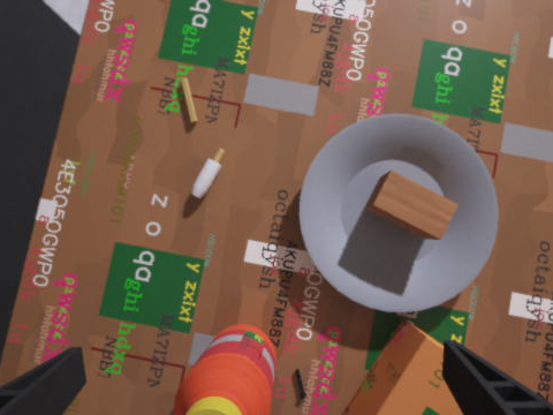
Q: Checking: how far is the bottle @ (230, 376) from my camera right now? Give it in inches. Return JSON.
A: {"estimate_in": 7.7}
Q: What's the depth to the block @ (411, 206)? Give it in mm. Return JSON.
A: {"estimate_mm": 245}
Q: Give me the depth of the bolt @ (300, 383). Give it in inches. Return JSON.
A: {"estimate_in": 10.7}
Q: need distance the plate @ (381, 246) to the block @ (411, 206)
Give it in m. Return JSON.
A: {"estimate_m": 0.044}
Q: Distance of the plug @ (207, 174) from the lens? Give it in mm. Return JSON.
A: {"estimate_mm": 278}
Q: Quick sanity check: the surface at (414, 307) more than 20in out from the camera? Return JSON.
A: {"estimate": false}
